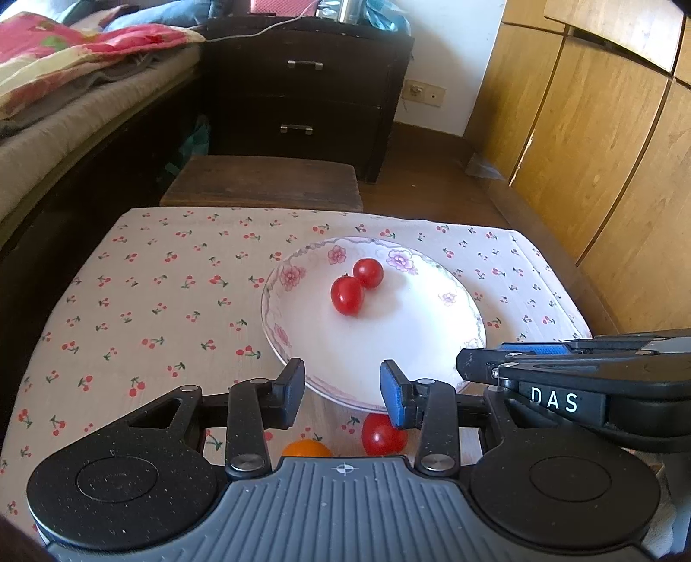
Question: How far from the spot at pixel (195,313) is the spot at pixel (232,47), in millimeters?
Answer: 778 millimetres

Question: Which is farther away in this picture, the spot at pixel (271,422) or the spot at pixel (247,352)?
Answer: the spot at pixel (247,352)

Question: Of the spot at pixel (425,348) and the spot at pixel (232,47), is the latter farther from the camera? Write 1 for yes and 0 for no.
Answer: 1

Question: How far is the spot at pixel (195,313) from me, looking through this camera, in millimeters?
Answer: 260 millimetres

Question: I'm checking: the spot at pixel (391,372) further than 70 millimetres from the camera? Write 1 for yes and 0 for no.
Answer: 1

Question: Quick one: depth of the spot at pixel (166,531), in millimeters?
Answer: 37 millimetres

